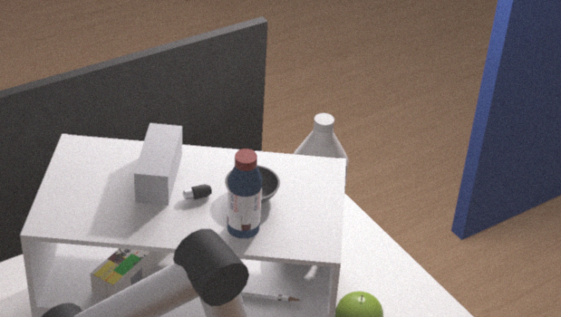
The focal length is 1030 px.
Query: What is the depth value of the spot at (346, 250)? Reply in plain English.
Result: The spot at (346, 250) sits about 1.80 m away.
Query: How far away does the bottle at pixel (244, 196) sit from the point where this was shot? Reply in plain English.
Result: Close to 1.35 m.
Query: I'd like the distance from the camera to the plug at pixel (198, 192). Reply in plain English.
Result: Roughly 1.44 m from the viewpoint.
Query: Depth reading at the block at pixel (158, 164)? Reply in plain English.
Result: The camera is 1.43 m from the block at pixel (158, 164).
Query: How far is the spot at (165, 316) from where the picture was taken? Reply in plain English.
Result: Roughly 1.46 m.
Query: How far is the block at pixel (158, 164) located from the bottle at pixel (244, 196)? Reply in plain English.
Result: Estimated: 0.15 m.
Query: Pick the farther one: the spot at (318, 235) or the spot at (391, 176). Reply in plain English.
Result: The spot at (391, 176) is more distant.
